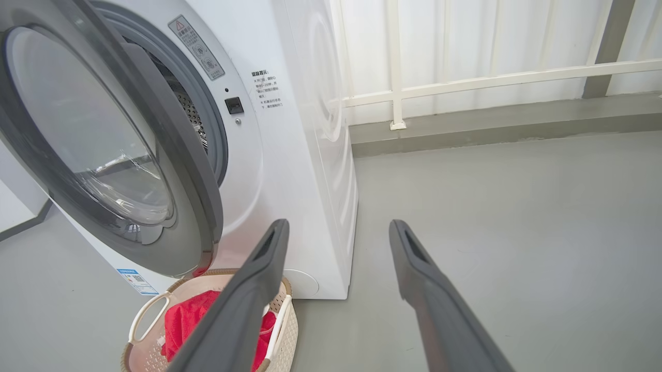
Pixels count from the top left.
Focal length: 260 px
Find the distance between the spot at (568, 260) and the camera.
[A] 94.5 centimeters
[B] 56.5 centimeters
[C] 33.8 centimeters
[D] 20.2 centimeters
[B]
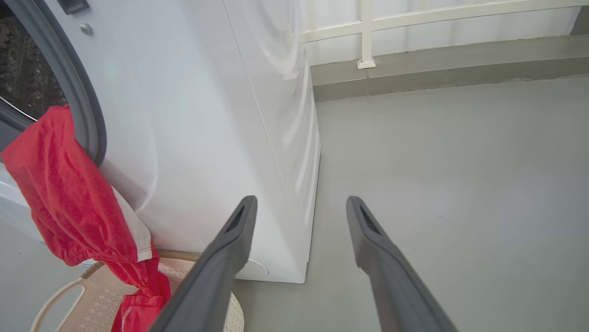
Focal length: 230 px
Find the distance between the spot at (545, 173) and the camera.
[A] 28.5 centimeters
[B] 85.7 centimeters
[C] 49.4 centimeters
[C]
